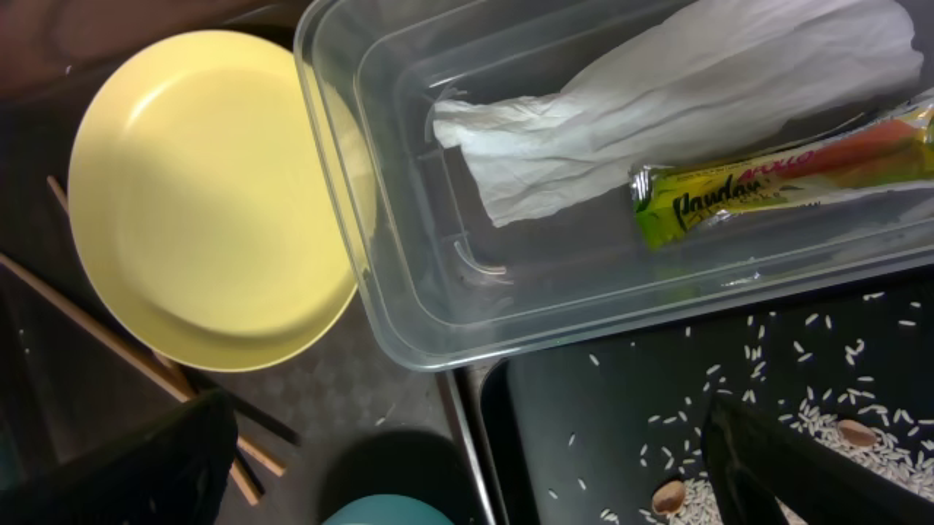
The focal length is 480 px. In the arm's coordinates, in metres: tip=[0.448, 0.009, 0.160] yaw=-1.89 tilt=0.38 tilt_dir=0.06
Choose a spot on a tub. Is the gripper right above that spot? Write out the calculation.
Tub: pixel (496, 285)
Going straight down, the gripper lands at: (492, 349)
Gap right in the image ~ -0.007 m
Gap up in the image ~ 0.010 m
Image right, in the arm's axes = (cos(yaw), sin(yaw)) = (cos(-1.89), sin(-1.89)) = (-0.314, -0.949)
Image up, in the arm's axes = (-sin(yaw), cos(yaw)) = (0.949, -0.314)
Move = gap right * image right + gap up * image up = -0.007 * (-0.314, -0.949) + 0.010 * (0.949, -0.314) = (0.012, 0.004) m
Target = tip + move = (0.448, 0.009) + (0.012, 0.004) = (0.460, 0.013) m
Distance to move = sqrt(0.012**2 + 0.004**2) = 0.013 m
Lined up (within 0.02 m)? 0.013 < 0.02, so yes
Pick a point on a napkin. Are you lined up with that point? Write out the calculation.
Napkin: pixel (658, 101)
Going straight down, the gripper lands at: (492, 349)
Gap right in the image ~ 0.069 m
Gap up in the image ~ 0.100 m
Image right, in the arm's axes = (cos(yaw), sin(yaw)) = (cos(-1.89), sin(-1.89)) = (-0.314, -0.949)
Image up, in the arm's axes = (-sin(yaw), cos(yaw)) = (0.949, -0.314)
Move = gap right * image right + gap up * image up = 0.069 * (-0.314, -0.949) + 0.100 * (0.949, -0.314) = (0.073, -0.097) m
Target = tip + move = (0.448, 0.009) + (0.073, -0.097) = (0.521, -0.088) m
Distance to move = sqrt(0.073**2 + (-0.097)**2) = 0.121 m
Lined up (within 0.02 m)? 0.121 >= 0.02, so no
